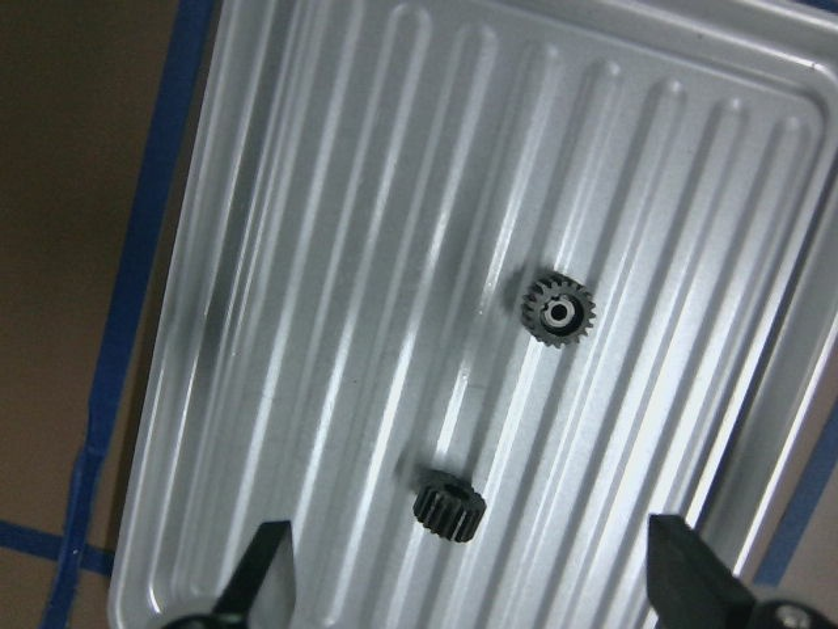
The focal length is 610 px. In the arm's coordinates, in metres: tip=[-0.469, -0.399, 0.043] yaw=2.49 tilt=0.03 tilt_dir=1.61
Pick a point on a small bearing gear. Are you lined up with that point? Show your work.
Small bearing gear: at (557, 308)
Spot straight below the gripper: (454, 466)
Gap right in the picture ~ 0.032 m
Gap up in the picture ~ 0.054 m
Picture right, in the arm's axes = (cos(yaw), sin(yaw)) = (cos(2.49), sin(2.49)) = (-0.795, 0.606)
Picture up, in the arm's axes = (-sin(yaw), cos(yaw)) = (-0.606, -0.795)
Move = gap right * picture right + gap up * picture up = 0.032 * (-0.795, 0.606) + 0.054 * (-0.606, -0.795) = (-0.058, -0.024) m
Goal = tip + move = (-0.469, -0.399) + (-0.058, -0.024) = (-0.527, -0.423) m
Distance to move = sqrt((-0.058)**2 + (-0.024)**2) = 0.063 m
Lined up (within 0.02 m)? 0.063 >= 0.02, so no
